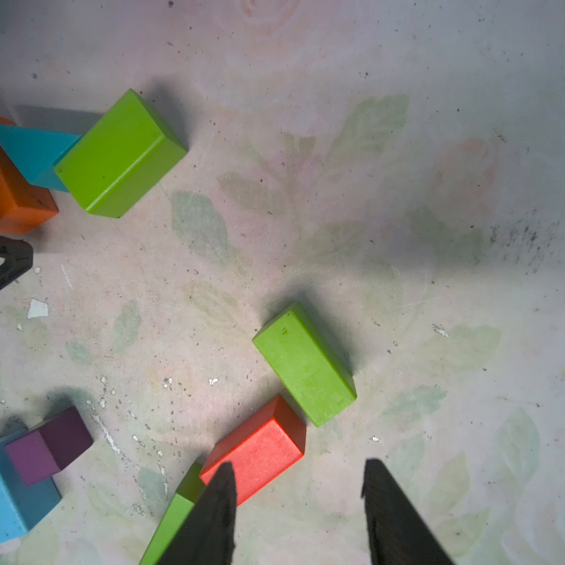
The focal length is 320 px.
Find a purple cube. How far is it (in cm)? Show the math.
Pixel: (52, 444)
Endpoints: (38, 426), (63, 468)
Apparent span = √((63 − 38)² + (468 − 426)²) = 49 px
Actual span ≈ 3.0 cm
Depth = focal length × actual span / apparent span = 320 × 3.0 / 49 = 19.6 cm
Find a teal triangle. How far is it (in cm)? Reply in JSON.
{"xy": [36, 149], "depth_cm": 17.5}
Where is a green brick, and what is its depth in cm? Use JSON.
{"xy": [130, 149], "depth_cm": 17.1}
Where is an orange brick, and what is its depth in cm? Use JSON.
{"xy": [8, 206], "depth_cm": 18.0}
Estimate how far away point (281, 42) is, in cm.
18.7
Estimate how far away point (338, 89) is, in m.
0.188
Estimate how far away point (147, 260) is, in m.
0.209
